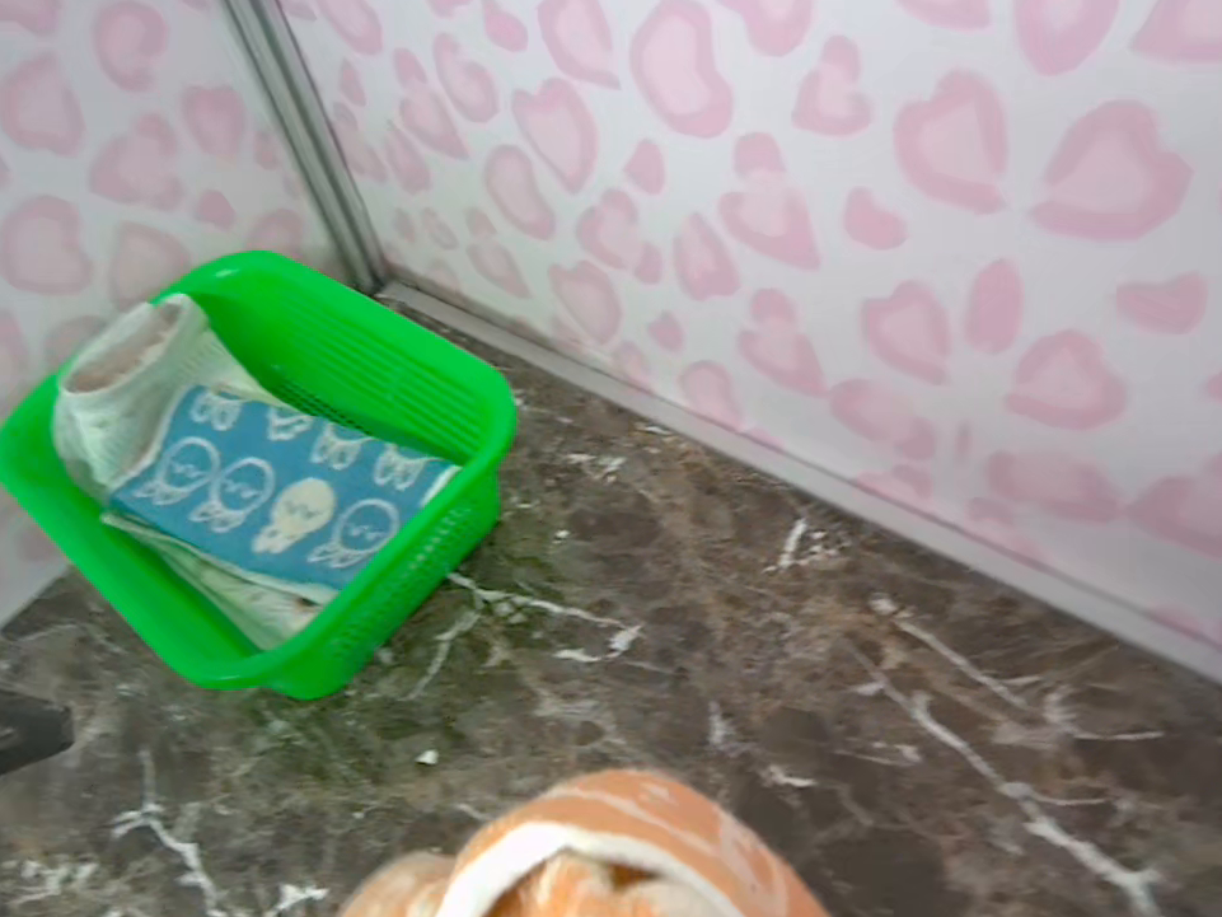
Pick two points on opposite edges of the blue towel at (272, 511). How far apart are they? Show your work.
Physical size ≈ 12.8 cm
Opposite edges: (249, 578), (307, 413)
Apparent size = sqrt((307 - 249)^2 + (578 - 413)^2) = 175 px
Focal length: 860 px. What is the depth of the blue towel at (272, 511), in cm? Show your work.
Depth = focal length * physical size / apparent size = 860 * 12.8 / 175 = 62.9 cm
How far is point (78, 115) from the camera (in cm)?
63.4
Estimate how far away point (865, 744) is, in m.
0.49
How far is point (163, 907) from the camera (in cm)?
51.1
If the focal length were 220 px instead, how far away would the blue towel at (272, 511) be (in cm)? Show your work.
Depth = focal length * physical size / apparent size = 220 * 12.8 / 175 = 16.1 cm
